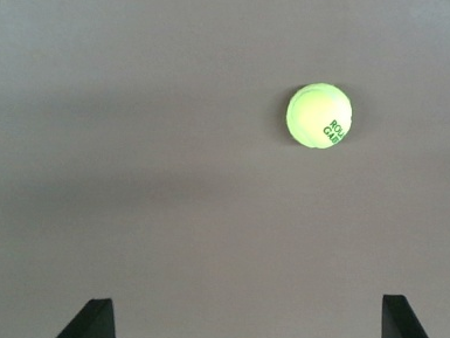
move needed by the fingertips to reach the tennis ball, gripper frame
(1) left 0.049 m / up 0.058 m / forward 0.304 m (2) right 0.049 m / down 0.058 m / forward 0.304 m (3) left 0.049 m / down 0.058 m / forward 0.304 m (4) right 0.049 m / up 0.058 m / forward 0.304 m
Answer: 4
